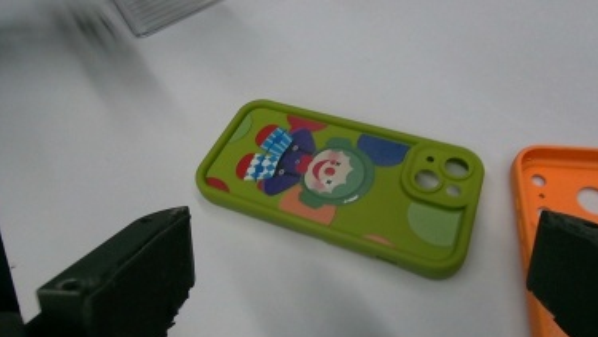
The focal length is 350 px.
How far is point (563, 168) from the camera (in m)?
0.19
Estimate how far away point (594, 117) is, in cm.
20.8
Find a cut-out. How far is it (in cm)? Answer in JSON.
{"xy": [594, 202], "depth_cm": 17.9}
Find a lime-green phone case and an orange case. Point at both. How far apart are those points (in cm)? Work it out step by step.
Lime-green phone case: pixel (370, 187), depth ≈ 18.4 cm
Orange case: pixel (558, 173), depth ≈ 18.8 cm
Gap across the image ≈ 10.4 cm
Depth gap = 18.8 - 18.4 = 0.4 cm
Total distance = √(gap across the image² + depth gap²) = √(10.4² + 0.4²) = 10.4 cm
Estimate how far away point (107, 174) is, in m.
0.22
